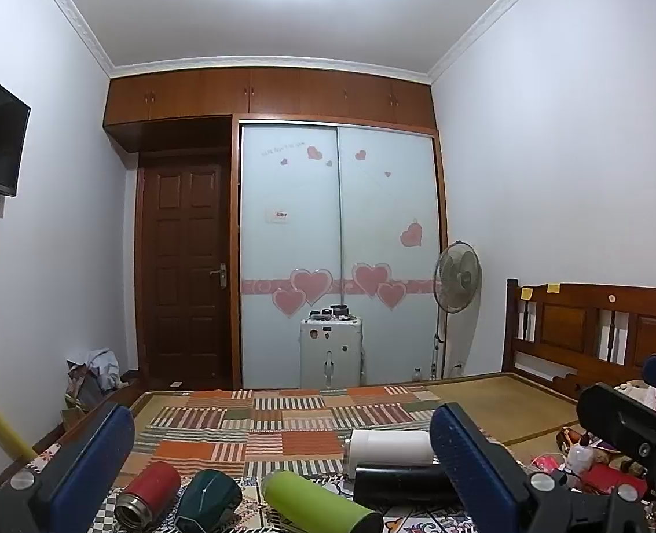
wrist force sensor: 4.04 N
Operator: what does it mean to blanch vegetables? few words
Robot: Boil briefly, then chill in ice water
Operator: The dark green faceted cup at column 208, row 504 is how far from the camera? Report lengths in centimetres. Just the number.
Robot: 33.6
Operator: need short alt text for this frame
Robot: Gripper above containers on a bed
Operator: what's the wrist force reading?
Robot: 4.04 N
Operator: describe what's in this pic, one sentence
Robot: A bedroom seen from a gripper over a bed with a patchwork cover and several colored cylindrical containers, with a wardrobe, door and fan behind.
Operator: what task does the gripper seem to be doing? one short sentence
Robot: It looks like it's about to pick up or sort the containers lying on the bed.
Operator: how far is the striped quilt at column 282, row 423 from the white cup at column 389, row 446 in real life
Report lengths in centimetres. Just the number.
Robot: 78.1
